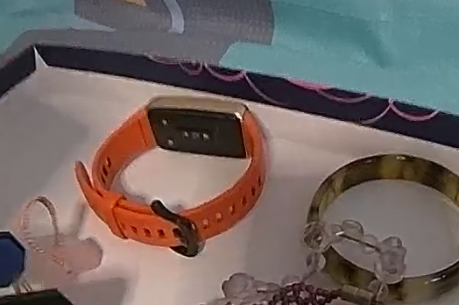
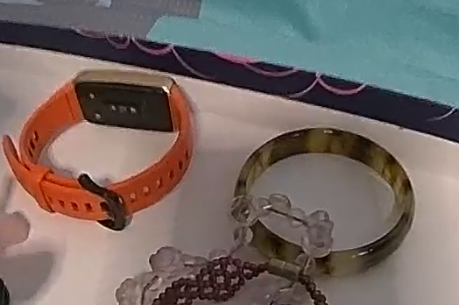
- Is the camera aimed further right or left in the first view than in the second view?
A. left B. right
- A
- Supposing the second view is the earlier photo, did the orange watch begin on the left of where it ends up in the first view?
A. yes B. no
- A
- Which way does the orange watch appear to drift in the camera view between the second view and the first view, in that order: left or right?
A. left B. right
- B
